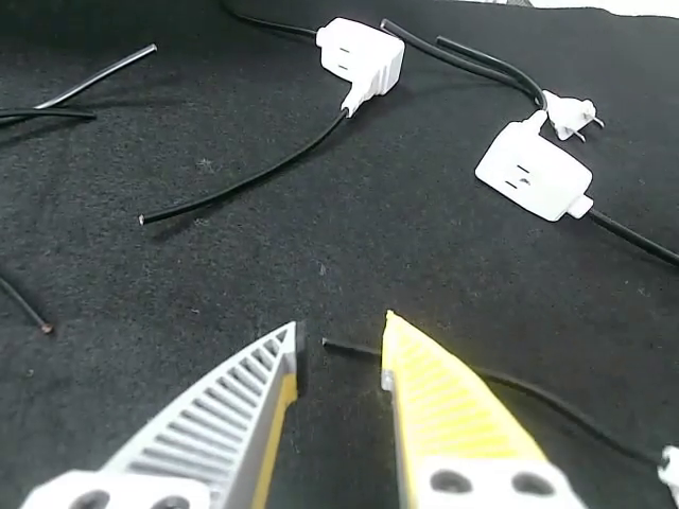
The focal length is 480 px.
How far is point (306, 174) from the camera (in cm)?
24.7
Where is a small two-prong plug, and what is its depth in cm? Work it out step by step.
Location: (570, 109)
Edges: (550, 122), (592, 102)
Apparent size = √((592 − 550)² + (122 − 102)²) = 47 px
Physical size ≈ 2.7 cm
Distance = focal length × physical size / apparent size = 480 × 2.7 / 47 = 27.6 cm
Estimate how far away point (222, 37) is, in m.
0.310
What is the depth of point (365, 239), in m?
0.226
